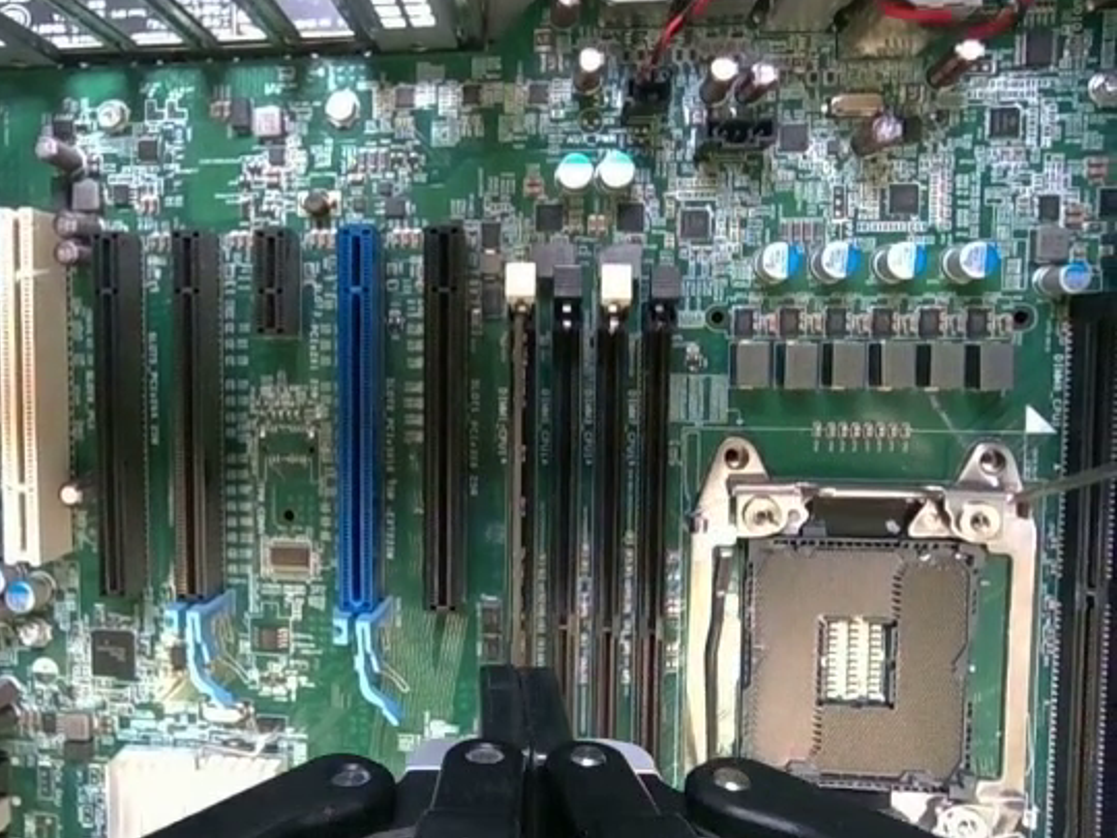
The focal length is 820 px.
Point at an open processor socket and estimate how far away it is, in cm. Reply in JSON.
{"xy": [859, 654], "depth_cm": 18.9}
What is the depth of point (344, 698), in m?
0.20
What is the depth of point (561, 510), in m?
0.19
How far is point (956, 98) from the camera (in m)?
0.18
